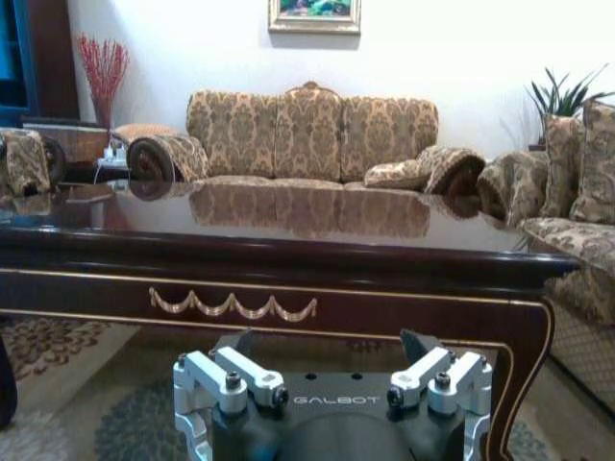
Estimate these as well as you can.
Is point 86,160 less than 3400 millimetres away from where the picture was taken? Yes
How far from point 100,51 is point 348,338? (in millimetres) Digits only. 3108
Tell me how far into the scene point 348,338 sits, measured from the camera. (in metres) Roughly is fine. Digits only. 0.87
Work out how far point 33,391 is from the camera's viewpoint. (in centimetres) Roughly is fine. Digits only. 111
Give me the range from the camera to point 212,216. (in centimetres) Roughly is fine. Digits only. 99
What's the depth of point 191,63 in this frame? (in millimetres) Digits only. 2745
